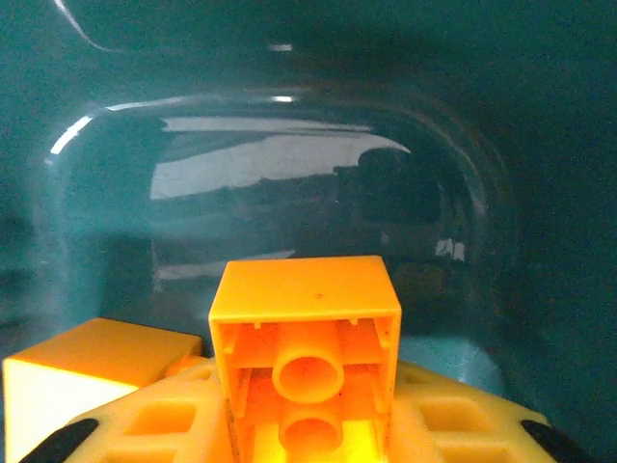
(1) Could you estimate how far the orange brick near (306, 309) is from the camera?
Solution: About 6 cm.
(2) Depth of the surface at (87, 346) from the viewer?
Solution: Roughly 10 cm.
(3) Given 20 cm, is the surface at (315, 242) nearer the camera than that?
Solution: yes
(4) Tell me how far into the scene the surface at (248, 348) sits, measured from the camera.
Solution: It's 7 cm away.
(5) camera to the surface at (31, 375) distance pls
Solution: The depth is 9 cm.
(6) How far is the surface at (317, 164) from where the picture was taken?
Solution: 11 cm.
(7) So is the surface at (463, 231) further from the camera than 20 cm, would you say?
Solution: no
